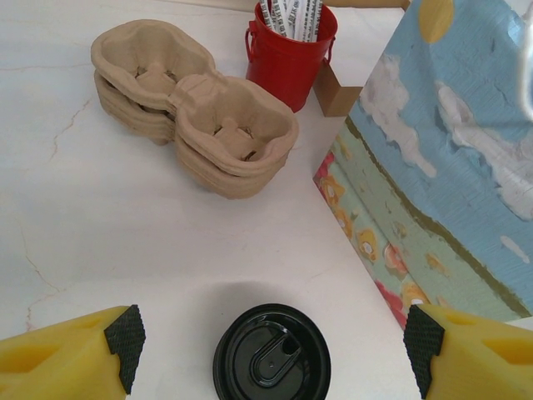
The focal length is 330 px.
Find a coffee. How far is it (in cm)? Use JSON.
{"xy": [272, 363], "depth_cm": 26.3}
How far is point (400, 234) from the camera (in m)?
0.28
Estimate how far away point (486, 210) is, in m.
0.19
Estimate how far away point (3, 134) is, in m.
0.36
